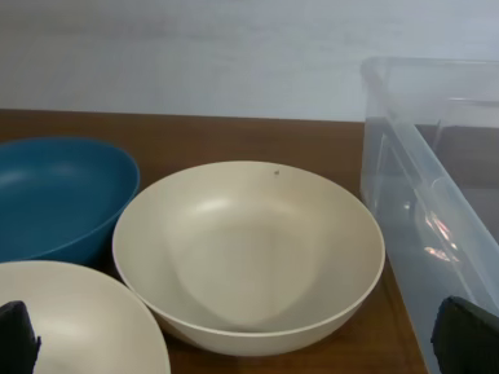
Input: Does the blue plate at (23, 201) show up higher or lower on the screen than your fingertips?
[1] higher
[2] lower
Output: [1] higher
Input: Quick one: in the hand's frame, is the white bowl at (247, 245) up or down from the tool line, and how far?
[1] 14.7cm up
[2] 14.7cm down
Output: [2] 14.7cm down
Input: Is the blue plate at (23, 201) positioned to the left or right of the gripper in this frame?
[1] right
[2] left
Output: [2] left
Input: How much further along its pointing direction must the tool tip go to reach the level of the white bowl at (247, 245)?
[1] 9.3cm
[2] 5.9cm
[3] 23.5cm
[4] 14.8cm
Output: [3] 23.5cm
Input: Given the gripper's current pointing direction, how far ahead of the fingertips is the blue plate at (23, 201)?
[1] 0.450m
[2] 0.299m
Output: [2] 0.299m
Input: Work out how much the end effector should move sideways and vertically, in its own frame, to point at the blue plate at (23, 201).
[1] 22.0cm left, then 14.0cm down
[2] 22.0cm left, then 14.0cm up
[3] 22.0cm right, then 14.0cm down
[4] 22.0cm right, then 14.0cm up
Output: [1] 22.0cm left, then 14.0cm down
